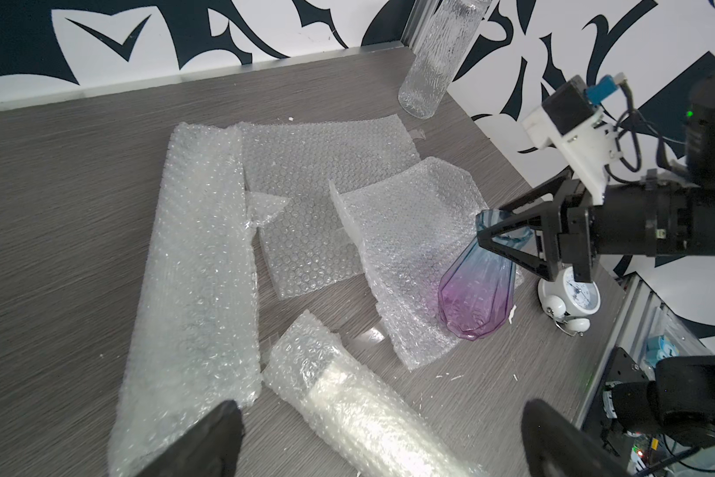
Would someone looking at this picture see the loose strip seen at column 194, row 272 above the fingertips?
yes
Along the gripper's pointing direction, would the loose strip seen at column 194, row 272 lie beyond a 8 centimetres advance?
yes
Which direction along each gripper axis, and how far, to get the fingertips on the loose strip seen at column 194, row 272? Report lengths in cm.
15.3 left, then 3.6 down, then 14.9 forward
